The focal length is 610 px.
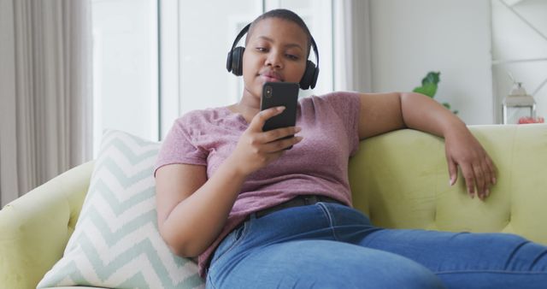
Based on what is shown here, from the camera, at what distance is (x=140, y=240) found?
4.25 feet

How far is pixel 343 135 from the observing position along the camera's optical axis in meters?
1.42

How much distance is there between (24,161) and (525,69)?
13.0ft

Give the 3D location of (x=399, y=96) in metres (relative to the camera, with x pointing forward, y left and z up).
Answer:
(1.55, -0.32, 0.12)

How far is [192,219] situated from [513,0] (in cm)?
450

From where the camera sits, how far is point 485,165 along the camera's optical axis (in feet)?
4.54

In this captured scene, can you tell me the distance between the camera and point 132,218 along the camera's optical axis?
1.33 metres

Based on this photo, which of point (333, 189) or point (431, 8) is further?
point (431, 8)

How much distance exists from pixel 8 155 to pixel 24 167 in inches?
3.2

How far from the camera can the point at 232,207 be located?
1.22 m

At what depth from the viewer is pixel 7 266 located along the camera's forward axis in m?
1.25

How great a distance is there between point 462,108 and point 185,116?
415 centimetres

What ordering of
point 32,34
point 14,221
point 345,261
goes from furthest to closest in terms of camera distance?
point 32,34 → point 14,221 → point 345,261

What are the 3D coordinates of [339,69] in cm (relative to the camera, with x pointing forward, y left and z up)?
(498, -54, 61)

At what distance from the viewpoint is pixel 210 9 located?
188 inches

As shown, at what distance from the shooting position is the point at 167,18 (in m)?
3.93

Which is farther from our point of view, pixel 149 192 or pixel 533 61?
pixel 533 61

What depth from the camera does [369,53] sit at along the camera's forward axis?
525 cm

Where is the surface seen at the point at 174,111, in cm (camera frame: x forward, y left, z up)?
(398, 64, 21)

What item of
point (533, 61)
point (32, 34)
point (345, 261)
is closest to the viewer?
point (345, 261)

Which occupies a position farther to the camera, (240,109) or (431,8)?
(431,8)

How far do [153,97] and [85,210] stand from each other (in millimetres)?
2650

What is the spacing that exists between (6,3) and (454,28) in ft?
12.6
